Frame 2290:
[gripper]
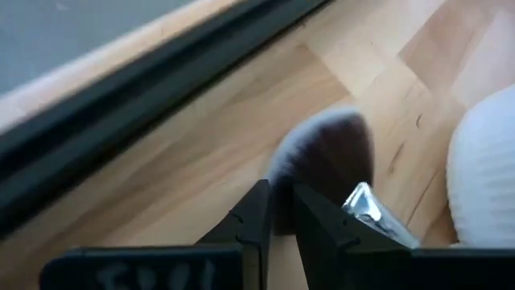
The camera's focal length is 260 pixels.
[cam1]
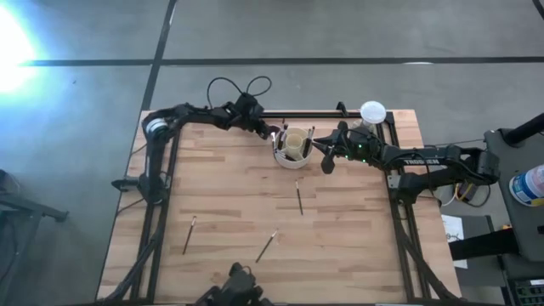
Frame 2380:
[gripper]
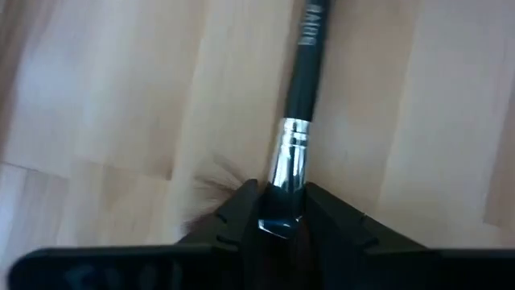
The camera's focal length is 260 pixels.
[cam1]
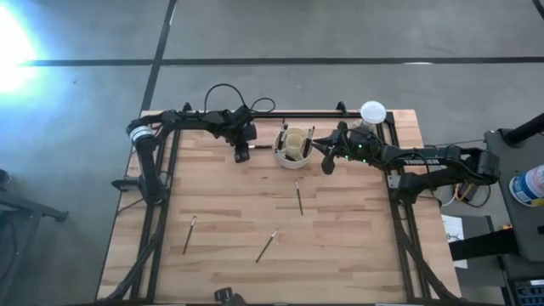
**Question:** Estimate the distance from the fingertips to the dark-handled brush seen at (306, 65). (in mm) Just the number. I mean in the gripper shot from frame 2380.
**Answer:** 52

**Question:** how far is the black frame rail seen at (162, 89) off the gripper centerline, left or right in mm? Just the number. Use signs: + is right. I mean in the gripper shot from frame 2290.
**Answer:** -46

